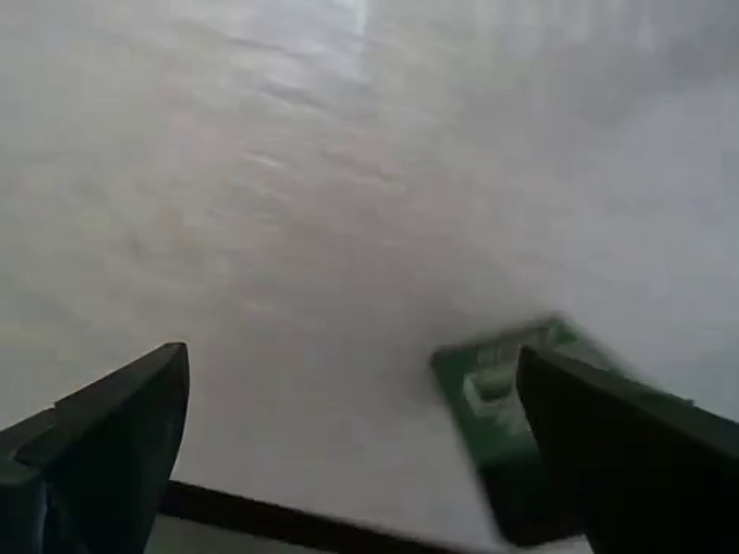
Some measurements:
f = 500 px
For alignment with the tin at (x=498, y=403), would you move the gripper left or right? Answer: Right.
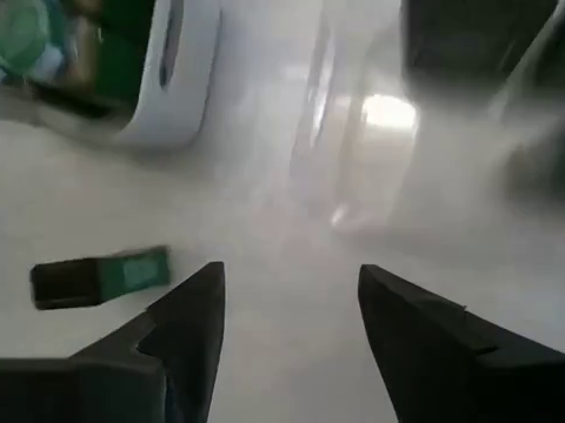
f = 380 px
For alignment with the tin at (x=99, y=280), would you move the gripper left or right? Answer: Left.
